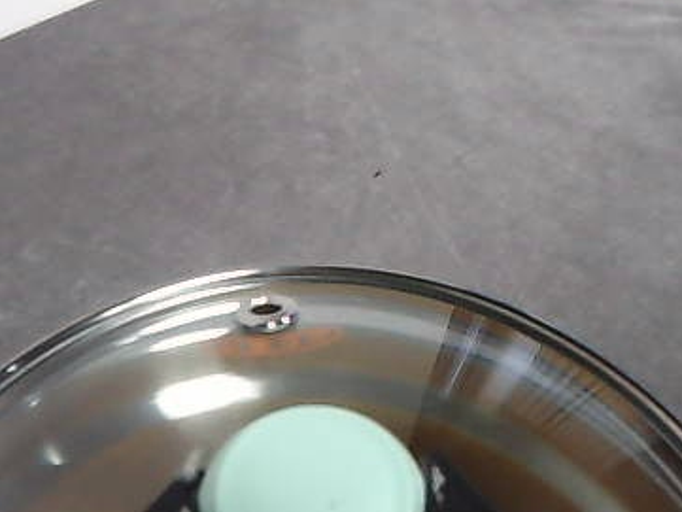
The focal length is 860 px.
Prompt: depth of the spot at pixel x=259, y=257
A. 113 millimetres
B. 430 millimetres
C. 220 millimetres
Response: B. 430 millimetres

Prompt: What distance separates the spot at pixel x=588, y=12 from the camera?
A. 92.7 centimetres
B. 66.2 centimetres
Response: B. 66.2 centimetres

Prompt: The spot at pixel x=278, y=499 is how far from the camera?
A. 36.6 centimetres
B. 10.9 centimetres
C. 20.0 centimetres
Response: B. 10.9 centimetres

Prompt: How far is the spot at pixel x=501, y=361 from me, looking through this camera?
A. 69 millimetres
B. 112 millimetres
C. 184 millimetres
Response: C. 184 millimetres

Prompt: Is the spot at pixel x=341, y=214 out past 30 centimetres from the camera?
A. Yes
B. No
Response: A. Yes

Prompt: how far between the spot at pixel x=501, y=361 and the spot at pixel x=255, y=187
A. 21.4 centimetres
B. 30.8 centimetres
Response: B. 30.8 centimetres

